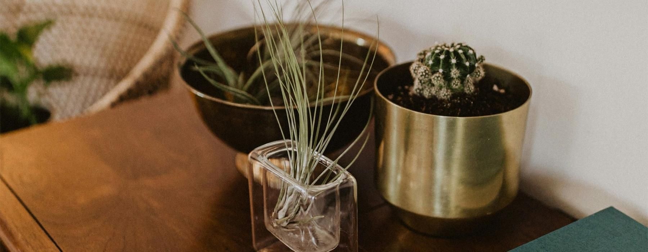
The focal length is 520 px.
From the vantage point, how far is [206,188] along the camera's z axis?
73cm

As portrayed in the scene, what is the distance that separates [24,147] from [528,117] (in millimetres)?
772

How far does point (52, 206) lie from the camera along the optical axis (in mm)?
693

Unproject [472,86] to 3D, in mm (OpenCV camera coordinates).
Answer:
(163, -44, 568)

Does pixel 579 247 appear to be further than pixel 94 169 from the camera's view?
No

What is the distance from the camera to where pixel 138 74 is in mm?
1208

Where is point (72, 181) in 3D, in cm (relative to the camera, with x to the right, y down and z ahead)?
(-36, 8, 75)

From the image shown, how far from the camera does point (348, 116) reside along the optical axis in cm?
66

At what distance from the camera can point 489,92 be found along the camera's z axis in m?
0.60

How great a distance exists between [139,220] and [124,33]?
88cm

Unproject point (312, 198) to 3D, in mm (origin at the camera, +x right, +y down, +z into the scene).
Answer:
(-11, 72, 510)

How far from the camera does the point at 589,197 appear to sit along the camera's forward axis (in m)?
0.63

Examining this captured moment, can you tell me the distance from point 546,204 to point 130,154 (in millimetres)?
618

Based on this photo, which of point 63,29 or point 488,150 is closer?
point 488,150

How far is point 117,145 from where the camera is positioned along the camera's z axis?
84 centimetres

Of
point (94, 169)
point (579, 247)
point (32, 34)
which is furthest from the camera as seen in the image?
point (32, 34)

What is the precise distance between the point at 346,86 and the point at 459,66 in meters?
0.27

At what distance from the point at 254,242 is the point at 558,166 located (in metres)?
0.39

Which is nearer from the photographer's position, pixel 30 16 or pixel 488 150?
pixel 488 150

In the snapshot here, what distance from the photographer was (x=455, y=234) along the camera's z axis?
611 millimetres

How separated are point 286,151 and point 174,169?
263 millimetres

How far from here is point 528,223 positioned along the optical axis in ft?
2.10

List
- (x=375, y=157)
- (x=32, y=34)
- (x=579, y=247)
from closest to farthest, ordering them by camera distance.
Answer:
(x=579, y=247), (x=375, y=157), (x=32, y=34)
